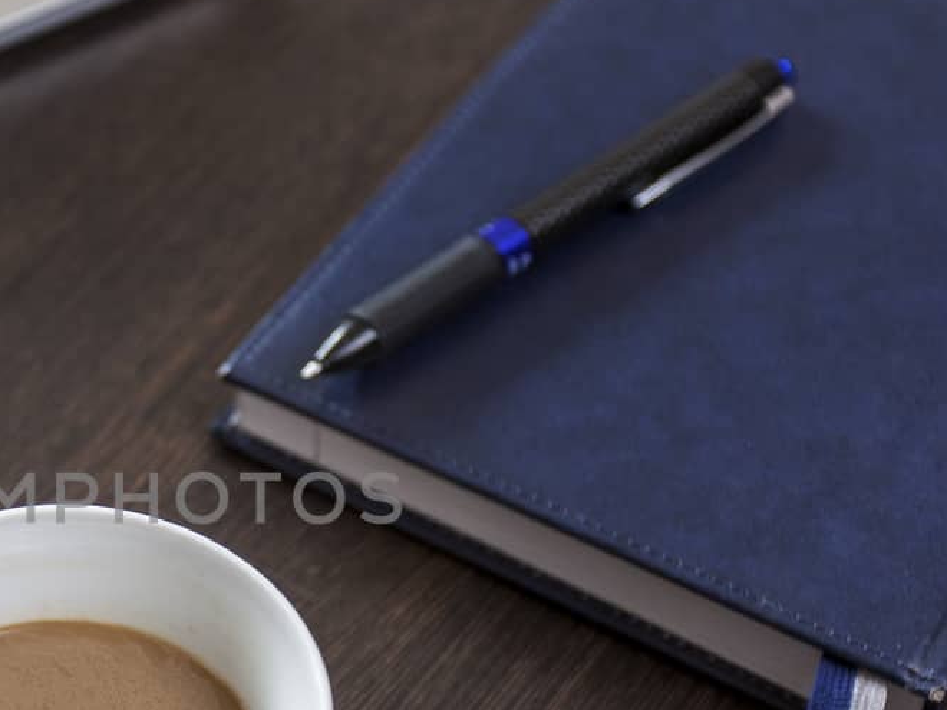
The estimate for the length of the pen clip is 41 millimetres.
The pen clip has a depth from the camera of 593 millimetres.
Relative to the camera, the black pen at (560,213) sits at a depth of 574 millimetres.
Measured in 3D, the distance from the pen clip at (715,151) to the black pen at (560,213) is 42 millimetres.
